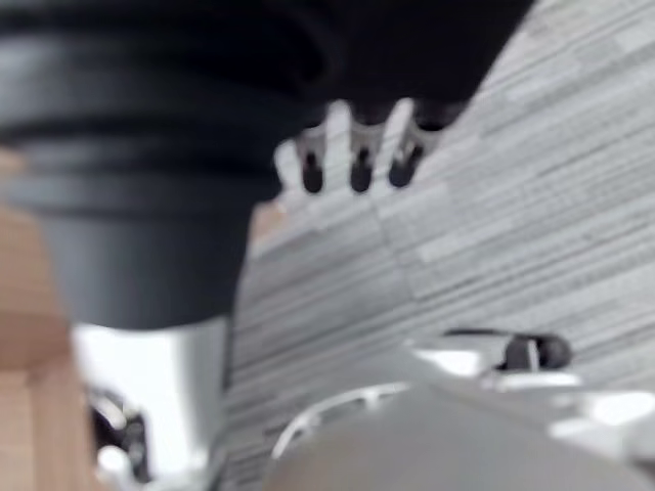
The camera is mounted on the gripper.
How far apart are point (78, 457) and point (491, 340) in real space, point to point? Answer: I get 90.1 centimetres.
How far back from the lens is point (72, 356)? Answer: Depth: 73.2 centimetres.
Which is nearer to us in this shot, point (413, 474) or point (491, 340)? Answer: Point (413, 474).
I want to know how far point (412, 308) is from the camera. Answer: The depth is 60.5 centimetres.
Give me the depth of point (491, 229). Answer: It's about 59.6 centimetres away.
I'd like the distance from the camera to point (78, 457). Answer: Maybe 68.5 centimetres.
Guess how far point (300, 364) is from the lens. Answer: That's 64.8 centimetres.
